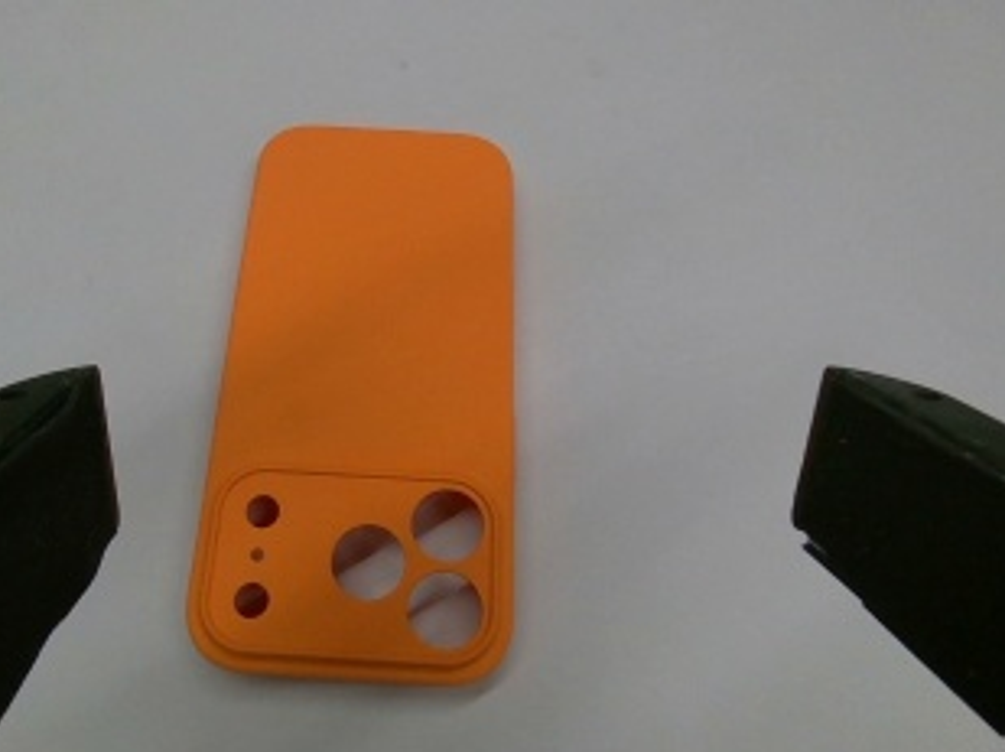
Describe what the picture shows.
An orange phone case with round camera cutouts lies back side up on a plain light surface, between two dark gripper fingers.
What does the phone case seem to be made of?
It seems to be made of smooth, matte plastic or silicone.
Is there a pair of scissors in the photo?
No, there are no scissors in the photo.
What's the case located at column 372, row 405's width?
0.074 meters
